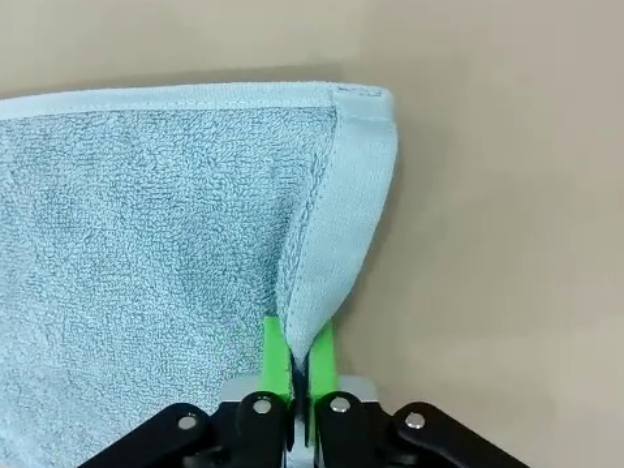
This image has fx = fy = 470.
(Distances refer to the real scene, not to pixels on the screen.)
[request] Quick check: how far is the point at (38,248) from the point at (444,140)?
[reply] ~0.148 m
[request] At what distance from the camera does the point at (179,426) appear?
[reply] ~0.095 m
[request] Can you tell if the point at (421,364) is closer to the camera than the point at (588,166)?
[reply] nope
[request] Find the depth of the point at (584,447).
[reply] ~0.162 m
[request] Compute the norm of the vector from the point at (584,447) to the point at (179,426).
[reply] ~0.167 m
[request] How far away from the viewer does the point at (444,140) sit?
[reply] ~0.138 m
